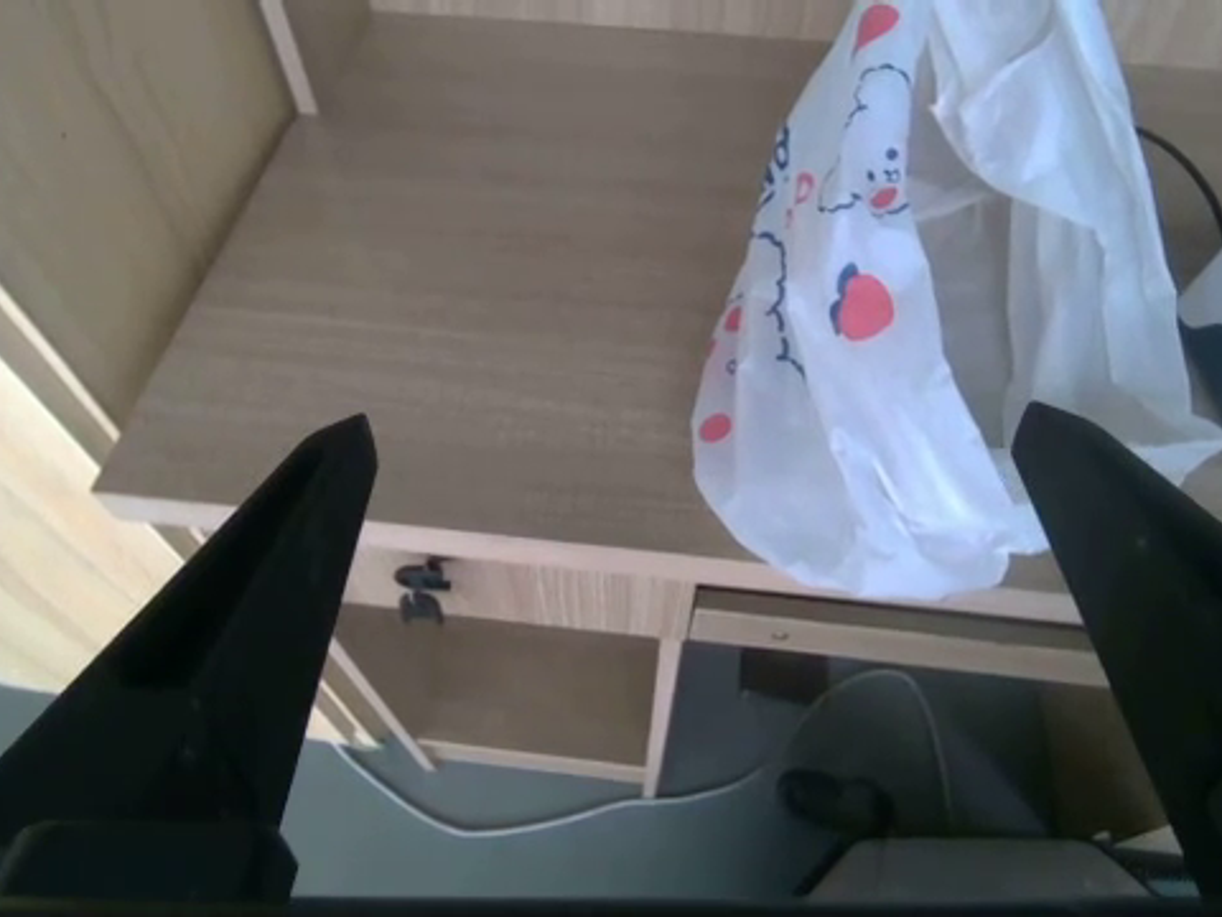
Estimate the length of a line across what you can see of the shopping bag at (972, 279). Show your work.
Real span ≈ 24.4 cm
Opposite edges: (707, 355), (1160, 226)
Span in pixels = √((1160 − 707)² + (355 − 226)²) = 471 px
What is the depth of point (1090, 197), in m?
0.45
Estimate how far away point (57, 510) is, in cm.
56.5
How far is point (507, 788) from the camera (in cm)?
104.6
